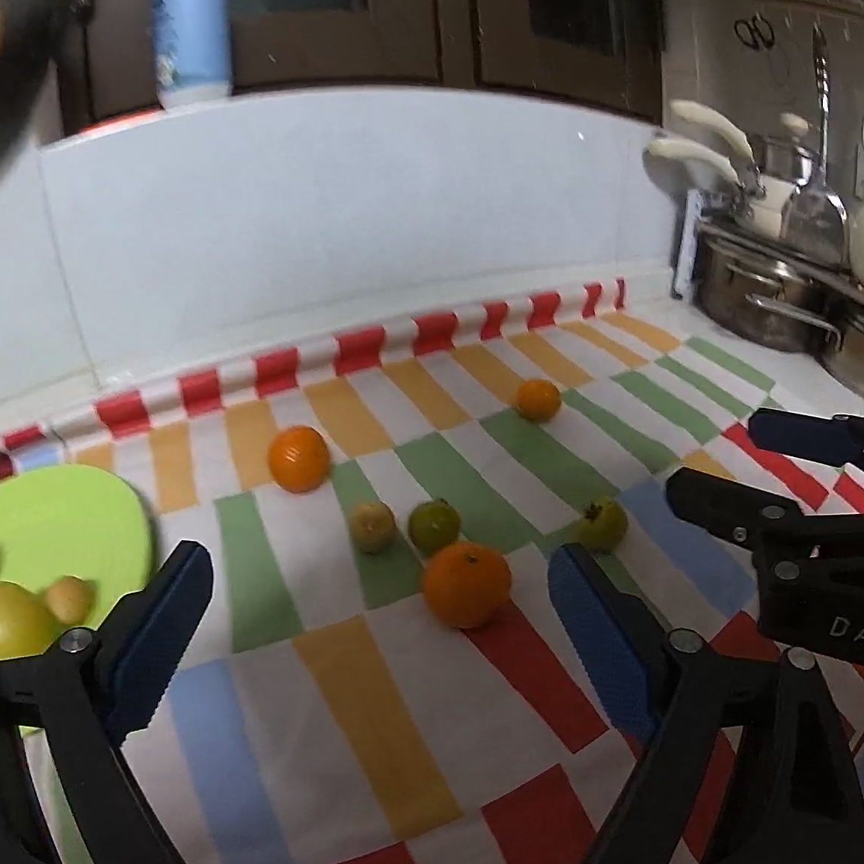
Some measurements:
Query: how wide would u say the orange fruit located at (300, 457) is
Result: 3.9 centimeters.
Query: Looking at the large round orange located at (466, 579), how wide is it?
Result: 4.0 centimeters.
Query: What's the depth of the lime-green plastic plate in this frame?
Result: 25.9 centimeters.
